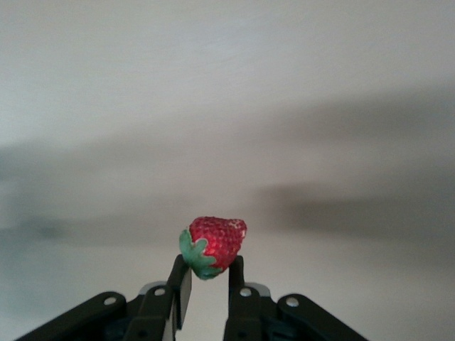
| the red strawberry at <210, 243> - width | 3.4 centimeters. |
